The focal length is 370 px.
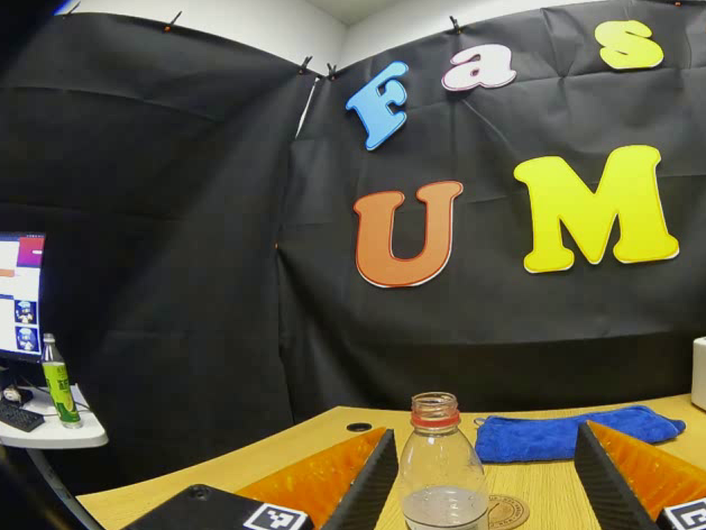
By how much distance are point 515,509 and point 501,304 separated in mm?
441

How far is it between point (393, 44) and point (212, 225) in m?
1.05

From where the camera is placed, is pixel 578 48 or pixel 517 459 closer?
pixel 517 459

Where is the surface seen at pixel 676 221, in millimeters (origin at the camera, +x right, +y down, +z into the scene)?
(568, -103, 439)

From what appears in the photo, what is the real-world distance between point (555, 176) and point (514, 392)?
0.50 m

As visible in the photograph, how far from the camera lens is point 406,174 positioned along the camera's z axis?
85.2 cm

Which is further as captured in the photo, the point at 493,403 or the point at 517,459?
the point at 493,403

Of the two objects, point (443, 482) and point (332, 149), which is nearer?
point (443, 482)

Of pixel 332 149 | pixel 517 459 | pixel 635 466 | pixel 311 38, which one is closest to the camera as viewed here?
pixel 635 466

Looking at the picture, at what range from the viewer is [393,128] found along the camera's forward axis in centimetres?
92.8

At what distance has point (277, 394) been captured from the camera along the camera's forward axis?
0.80 m

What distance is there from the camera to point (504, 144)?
70.8 centimetres

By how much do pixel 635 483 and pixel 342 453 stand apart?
10.4cm

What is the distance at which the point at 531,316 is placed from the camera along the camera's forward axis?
0.57 meters

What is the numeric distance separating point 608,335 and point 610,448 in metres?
0.53

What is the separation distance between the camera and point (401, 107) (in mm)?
936

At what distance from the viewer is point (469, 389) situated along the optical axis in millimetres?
627

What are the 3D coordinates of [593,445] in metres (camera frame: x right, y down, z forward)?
(0.081, 0.078, 0.092)

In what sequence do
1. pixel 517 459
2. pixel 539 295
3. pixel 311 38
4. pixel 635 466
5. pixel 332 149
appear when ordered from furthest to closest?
1. pixel 311 38
2. pixel 332 149
3. pixel 539 295
4. pixel 517 459
5. pixel 635 466

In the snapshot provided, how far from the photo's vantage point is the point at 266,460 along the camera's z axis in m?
0.46

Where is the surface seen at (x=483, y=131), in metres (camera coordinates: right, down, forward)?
(0.284, -0.367, 0.753)

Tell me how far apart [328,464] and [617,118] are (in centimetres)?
83.3

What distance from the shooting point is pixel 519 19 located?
2.499 ft
